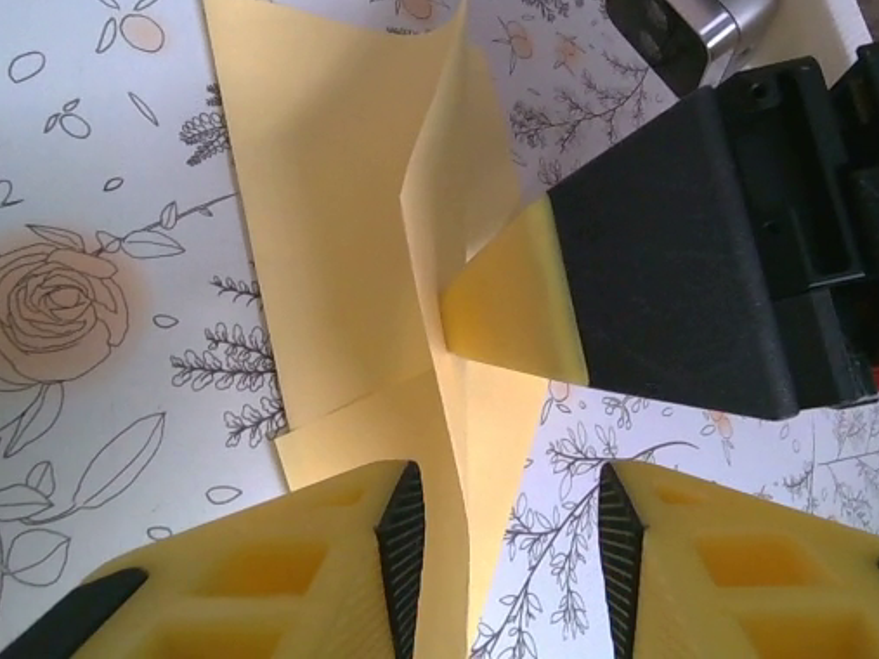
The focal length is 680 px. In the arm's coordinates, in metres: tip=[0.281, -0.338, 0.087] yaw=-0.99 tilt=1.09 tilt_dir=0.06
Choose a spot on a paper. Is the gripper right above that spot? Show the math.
Paper: pixel (359, 250)
Where the gripper would land: (275, 512)
Gap right in the picture ≈ 0.013 m
Gap up in the picture ≈ 0.063 m
Picture right, in the arm's axes = (cos(yaw), sin(yaw)) = (cos(-0.99), sin(-0.99)) = (0.549, -0.836)
Picture up, in the arm's axes = (-sin(yaw), cos(yaw)) = (0.836, 0.549)
Move = gap right × picture right + gap up × picture up = 0.013 × (0.549, -0.836) + 0.063 × (0.836, 0.549) = (0.060, 0.024) m
Goal = tip + move = (0.281, -0.338) + (0.060, 0.024) = (0.341, -0.314) m
Length of the move = √(0.060² + 0.024²) = 0.065 m
Lined up (within 0.02 m)? 0.065 ≥ 0.02, so no
